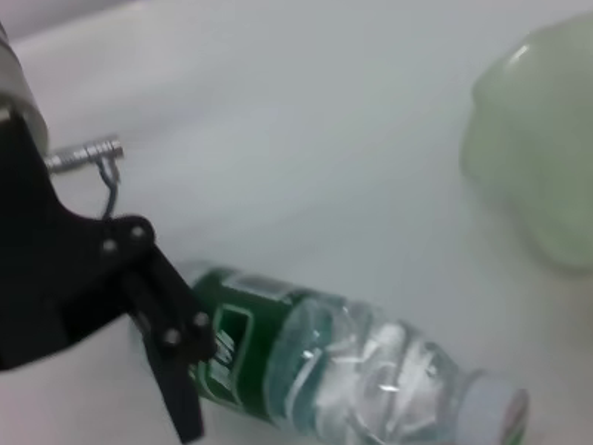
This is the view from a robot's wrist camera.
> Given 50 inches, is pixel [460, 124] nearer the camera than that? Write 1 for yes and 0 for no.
1
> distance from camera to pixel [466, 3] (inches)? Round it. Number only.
25
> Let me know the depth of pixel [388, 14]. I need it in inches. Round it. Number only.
26
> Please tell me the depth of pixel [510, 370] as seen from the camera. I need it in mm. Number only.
395
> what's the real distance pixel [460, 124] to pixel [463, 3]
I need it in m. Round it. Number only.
0.15
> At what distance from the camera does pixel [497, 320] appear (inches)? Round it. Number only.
16
